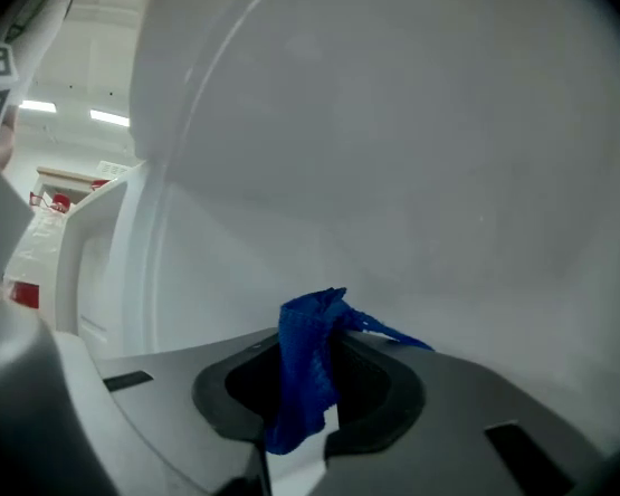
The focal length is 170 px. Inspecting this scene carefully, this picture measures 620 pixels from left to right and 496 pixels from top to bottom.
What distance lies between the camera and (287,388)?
0.262 ft

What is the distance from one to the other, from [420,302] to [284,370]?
0.119 meters

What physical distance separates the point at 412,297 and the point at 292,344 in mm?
111

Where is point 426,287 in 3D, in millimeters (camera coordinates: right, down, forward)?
(97, 34, 123)

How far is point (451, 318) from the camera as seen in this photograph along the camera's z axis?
4.10 inches

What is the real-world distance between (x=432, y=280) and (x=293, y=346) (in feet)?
0.389

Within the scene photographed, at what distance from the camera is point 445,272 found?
0.112m

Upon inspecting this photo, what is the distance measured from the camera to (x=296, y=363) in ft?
0.263

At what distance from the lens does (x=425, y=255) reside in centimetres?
12.5

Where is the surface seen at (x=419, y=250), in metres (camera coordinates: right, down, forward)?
(0.093, 0.003, 0.128)

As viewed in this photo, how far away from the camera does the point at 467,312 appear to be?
95 millimetres

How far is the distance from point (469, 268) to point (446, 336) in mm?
58

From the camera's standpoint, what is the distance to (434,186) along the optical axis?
0.381 ft

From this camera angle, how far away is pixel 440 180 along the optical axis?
112mm
